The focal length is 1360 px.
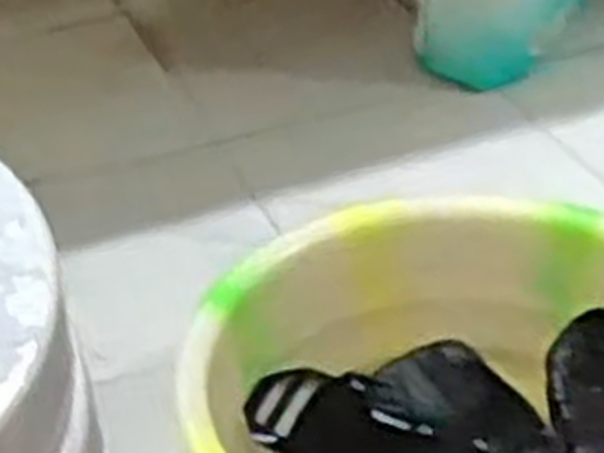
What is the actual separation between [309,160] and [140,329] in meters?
0.245

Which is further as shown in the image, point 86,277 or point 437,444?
point 86,277

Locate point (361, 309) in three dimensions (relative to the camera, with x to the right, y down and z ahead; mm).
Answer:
(42, 59, 981)

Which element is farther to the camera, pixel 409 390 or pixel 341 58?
pixel 341 58

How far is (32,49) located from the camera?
1.294 m

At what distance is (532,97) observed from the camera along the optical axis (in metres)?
1.348

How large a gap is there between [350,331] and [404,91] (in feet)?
1.372

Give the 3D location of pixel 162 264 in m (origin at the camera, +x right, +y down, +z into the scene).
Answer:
(-0.119, 0.033, 1.155)

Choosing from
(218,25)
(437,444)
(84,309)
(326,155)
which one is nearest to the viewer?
(437,444)

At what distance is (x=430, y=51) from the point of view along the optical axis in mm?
1347

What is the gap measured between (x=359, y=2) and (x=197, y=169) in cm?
36.0

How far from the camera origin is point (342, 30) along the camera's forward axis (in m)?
1.420

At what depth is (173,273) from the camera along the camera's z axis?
1.155 metres

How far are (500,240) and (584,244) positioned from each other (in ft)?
0.197

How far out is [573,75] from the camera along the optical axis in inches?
54.27

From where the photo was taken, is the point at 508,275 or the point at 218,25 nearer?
the point at 508,275

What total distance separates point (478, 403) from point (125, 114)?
0.478m

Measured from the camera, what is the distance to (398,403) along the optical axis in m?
0.941

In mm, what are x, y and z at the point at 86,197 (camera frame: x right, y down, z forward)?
(-191, -25, 1192)

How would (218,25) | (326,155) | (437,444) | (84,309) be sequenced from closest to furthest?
(437,444), (84,309), (326,155), (218,25)

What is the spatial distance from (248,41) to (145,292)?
1.251ft

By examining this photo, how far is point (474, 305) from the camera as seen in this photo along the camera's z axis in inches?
39.38

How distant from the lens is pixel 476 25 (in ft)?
4.439
